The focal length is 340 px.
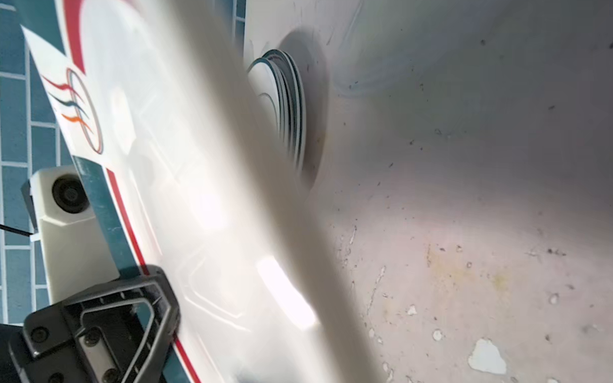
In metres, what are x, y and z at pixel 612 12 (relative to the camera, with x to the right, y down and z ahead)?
(0.121, -0.066, 0.166)

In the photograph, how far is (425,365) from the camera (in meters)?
0.226

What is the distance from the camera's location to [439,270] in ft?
0.735

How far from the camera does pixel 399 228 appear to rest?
0.255 meters

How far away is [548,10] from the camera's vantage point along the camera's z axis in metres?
0.188

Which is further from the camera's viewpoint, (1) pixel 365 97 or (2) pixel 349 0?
(2) pixel 349 0

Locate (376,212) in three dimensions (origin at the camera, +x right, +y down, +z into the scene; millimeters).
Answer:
(53, 17, 277)

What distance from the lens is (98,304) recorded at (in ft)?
0.483

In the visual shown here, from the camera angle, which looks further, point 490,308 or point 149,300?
point 490,308

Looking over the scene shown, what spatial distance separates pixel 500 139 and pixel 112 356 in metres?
0.225

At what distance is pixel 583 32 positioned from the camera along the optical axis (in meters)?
0.174

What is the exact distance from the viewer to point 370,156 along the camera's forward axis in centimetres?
28.9

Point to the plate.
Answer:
(215, 209)

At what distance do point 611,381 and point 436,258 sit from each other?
0.093 meters

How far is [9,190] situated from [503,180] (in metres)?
0.650

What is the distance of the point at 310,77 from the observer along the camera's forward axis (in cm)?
38.5

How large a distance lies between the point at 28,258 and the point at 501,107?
0.656 metres

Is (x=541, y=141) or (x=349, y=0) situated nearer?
(x=541, y=141)
